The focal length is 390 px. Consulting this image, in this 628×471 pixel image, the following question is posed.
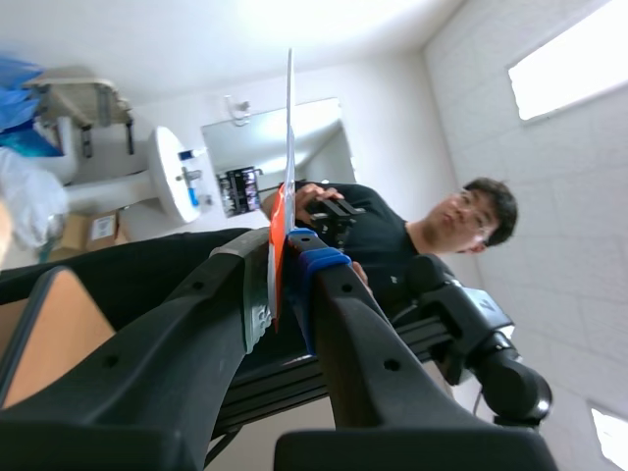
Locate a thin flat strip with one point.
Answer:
(289,129)

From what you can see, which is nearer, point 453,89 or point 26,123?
point 26,123

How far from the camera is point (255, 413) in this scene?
2.384 feet

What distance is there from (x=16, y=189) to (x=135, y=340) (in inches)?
81.61

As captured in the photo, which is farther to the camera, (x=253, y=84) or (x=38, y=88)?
(x=253, y=84)

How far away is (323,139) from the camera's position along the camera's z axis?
289.2cm

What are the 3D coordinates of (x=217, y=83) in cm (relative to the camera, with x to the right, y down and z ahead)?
(-62.7, -91.1, 233.0)

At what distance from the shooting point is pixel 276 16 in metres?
1.781

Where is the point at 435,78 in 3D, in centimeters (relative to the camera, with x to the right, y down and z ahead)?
(75.3, -101.0, 249.8)

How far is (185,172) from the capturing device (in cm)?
237.2

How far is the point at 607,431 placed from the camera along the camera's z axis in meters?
1.870

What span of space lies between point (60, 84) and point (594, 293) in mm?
2664

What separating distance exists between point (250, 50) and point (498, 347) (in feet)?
6.298

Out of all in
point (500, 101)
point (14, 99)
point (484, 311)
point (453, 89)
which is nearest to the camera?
point (484, 311)

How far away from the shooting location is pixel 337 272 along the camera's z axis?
99mm

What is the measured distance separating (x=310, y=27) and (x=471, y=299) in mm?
1705

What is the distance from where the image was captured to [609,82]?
141.0 centimetres

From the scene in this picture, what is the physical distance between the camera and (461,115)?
2.348 meters

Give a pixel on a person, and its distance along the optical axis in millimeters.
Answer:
(392, 246), 1078 millimeters
